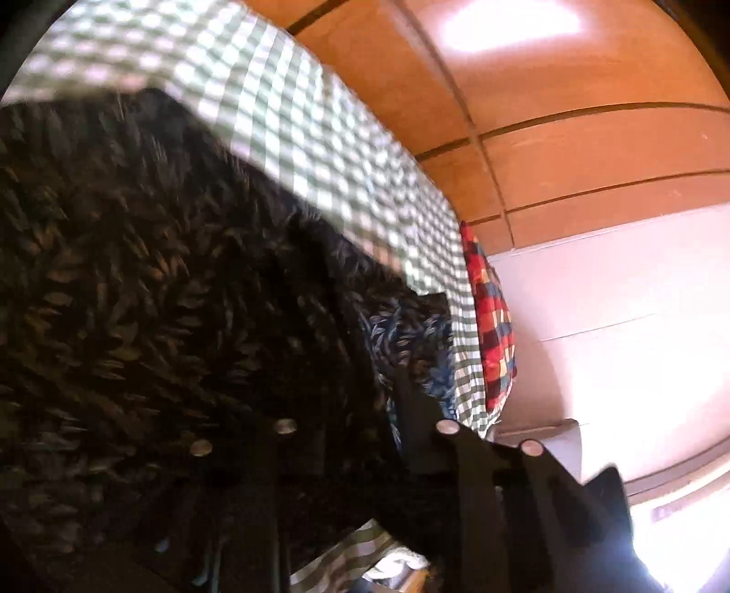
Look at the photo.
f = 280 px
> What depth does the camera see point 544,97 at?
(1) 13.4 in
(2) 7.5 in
1
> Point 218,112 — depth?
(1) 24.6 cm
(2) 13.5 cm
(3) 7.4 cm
2
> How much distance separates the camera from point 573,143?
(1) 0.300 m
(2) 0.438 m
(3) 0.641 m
2
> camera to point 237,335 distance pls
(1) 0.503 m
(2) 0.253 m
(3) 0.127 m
3
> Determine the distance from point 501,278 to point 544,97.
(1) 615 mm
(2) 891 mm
2
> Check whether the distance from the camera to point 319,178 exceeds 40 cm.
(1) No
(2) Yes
1
